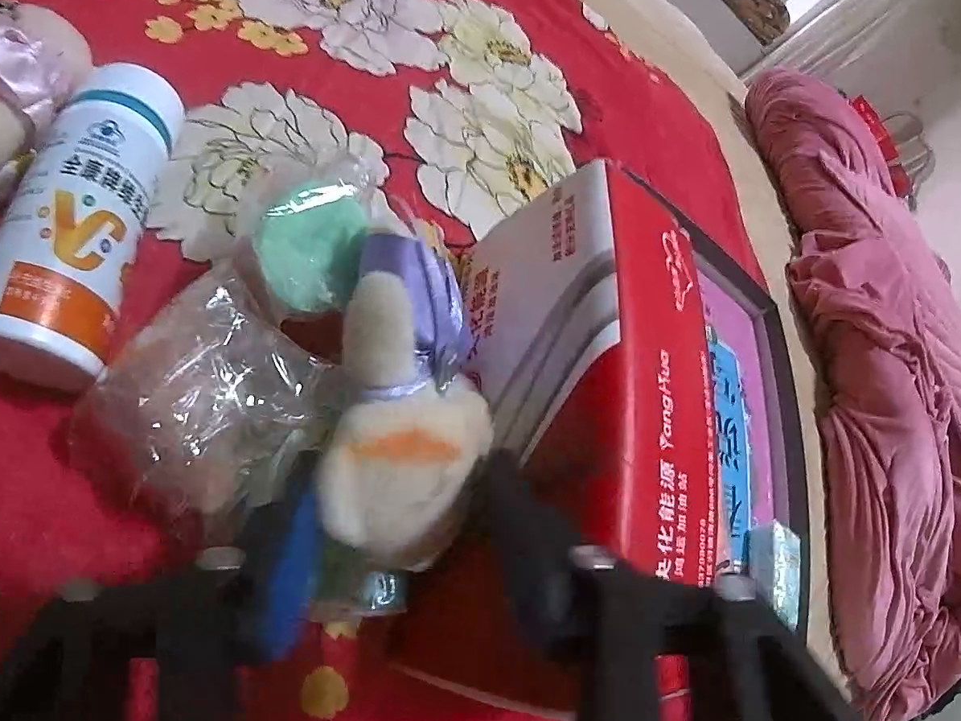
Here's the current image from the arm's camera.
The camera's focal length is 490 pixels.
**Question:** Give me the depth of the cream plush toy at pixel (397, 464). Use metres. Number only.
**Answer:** 0.109

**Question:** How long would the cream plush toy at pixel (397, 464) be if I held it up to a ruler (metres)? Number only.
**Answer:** 0.082

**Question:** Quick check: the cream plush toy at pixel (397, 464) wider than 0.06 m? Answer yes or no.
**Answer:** No.

